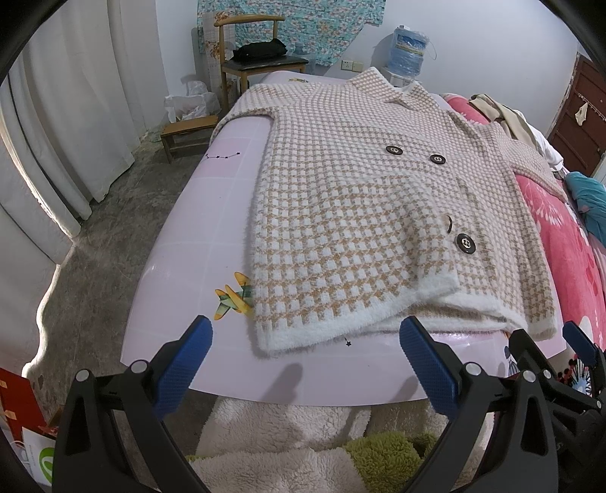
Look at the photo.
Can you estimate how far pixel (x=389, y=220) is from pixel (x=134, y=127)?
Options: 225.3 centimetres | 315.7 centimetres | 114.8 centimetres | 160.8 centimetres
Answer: 160.8 centimetres
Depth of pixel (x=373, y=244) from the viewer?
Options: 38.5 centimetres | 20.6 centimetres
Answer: 20.6 centimetres
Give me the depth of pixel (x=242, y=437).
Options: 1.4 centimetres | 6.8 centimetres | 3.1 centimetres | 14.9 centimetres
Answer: 14.9 centimetres
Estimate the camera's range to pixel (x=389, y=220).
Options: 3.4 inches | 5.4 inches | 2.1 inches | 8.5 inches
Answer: 8.5 inches
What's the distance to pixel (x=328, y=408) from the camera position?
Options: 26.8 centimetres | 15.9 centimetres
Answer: 15.9 centimetres
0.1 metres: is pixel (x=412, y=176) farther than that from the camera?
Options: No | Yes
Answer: Yes
